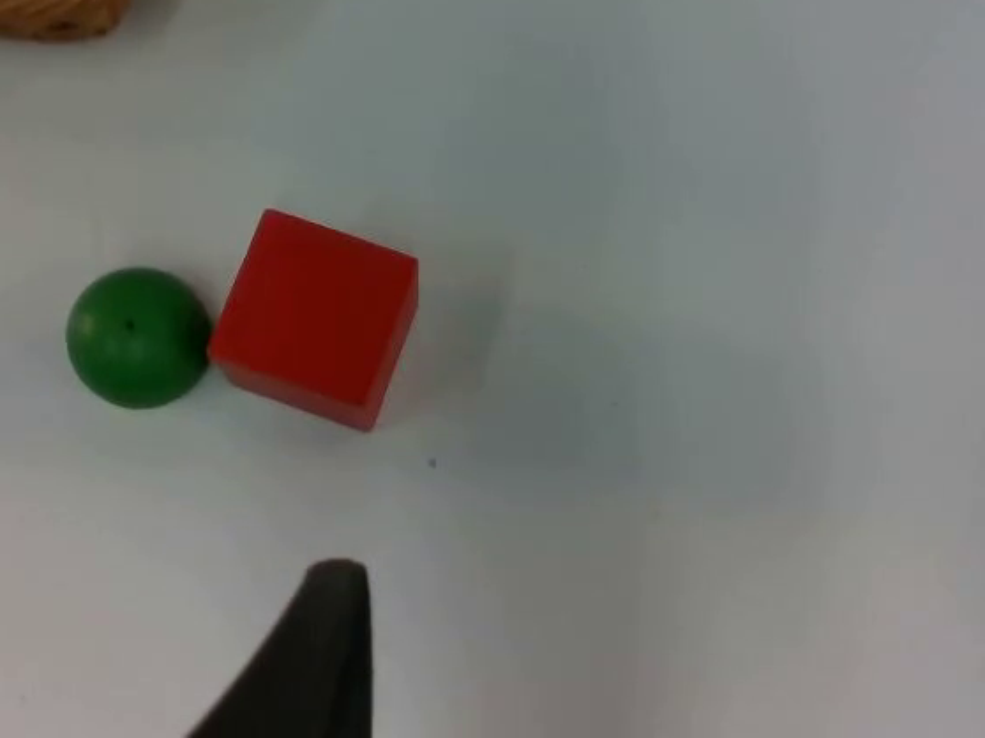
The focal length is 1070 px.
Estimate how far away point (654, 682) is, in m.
0.34
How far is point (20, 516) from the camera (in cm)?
34.9
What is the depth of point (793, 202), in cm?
38.2
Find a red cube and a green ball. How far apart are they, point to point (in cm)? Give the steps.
Red cube: at (320, 306), depth ~ 31.8 cm
Green ball: at (140, 331), depth ~ 32.3 cm
Gap in the image plane ~ 5.5 cm
Depth gap = 32.3 - 31.8 = 0.5 cm
Straight-line distance = sqrt(gap in the image plane**2 + depth gap**2) = sqrt(5.5**2 + 0.5**2) = 5.5 cm
